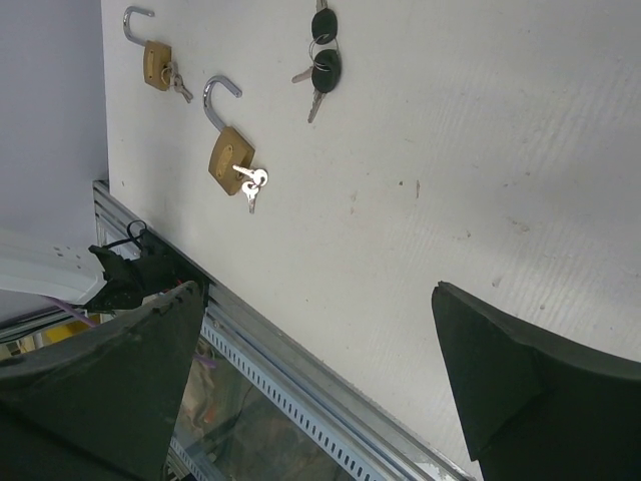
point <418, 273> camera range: 348 millimeters
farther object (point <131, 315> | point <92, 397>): point <131, 315>
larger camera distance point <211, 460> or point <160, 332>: point <211, 460>
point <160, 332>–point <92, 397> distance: 32 millimeters
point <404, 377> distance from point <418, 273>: 111 millimeters
